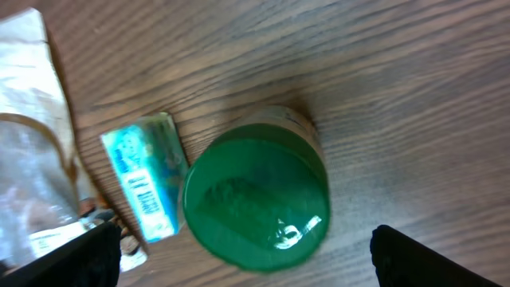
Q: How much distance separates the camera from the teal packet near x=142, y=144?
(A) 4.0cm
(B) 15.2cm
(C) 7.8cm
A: B
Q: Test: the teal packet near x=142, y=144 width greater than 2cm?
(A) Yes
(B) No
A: A
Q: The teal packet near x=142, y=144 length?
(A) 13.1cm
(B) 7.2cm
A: B
